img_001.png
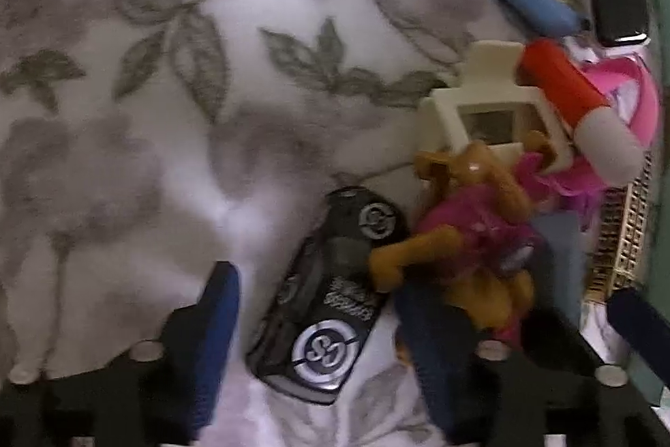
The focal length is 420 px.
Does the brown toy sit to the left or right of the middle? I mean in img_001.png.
right
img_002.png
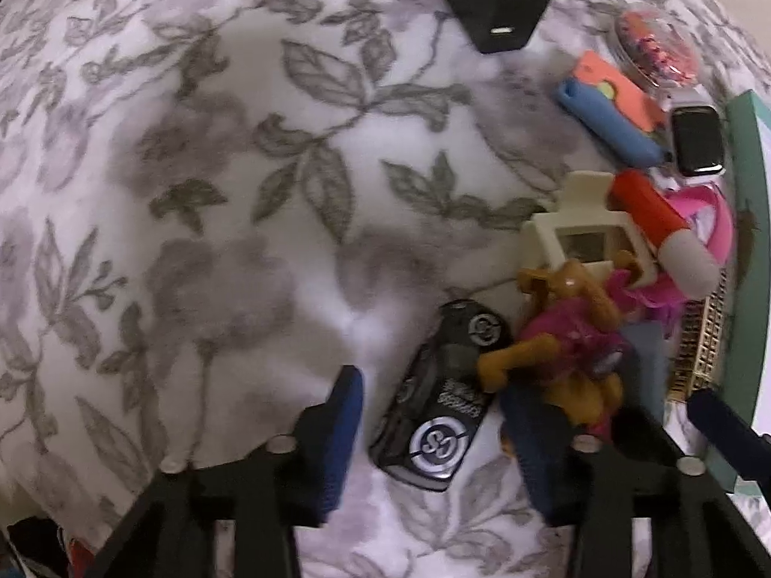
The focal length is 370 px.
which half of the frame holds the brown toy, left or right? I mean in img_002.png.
right
